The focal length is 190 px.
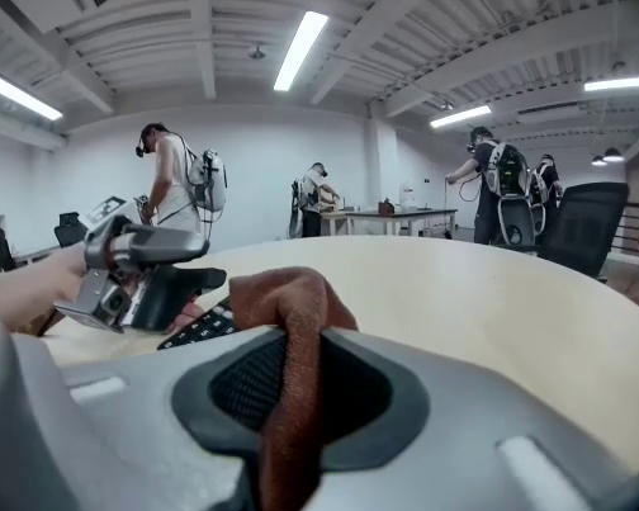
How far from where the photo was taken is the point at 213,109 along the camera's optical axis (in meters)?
2.330

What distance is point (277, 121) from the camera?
9.158ft

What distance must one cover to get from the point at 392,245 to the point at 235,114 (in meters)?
3.391

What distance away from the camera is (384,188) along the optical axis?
3.688 meters

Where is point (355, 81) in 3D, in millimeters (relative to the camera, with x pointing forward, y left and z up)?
(2606, -706, 3065)

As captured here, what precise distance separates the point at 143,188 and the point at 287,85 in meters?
2.712

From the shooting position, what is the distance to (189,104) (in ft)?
7.030

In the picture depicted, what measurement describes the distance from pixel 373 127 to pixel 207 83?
124.51 inches

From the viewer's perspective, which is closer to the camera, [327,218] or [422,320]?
[422,320]

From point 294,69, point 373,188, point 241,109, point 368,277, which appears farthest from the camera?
point 373,188

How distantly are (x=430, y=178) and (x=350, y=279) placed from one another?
5389 mm

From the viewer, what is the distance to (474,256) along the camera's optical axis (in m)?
0.411

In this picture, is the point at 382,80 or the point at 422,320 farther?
the point at 382,80

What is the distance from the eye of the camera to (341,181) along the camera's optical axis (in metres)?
3.539

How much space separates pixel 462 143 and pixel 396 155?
3317 millimetres

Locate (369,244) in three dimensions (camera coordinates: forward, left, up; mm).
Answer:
(617, -164, 36)

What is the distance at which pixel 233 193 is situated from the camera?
282.3 centimetres

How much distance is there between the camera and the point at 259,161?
2868mm

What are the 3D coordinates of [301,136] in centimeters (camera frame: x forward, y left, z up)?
(303.2, 30.9, 213.6)

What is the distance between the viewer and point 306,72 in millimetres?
2287

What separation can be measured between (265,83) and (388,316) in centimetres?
382.7

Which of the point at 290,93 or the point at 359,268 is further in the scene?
the point at 290,93

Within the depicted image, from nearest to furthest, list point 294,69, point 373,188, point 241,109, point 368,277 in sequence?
point 368,277, point 294,69, point 241,109, point 373,188
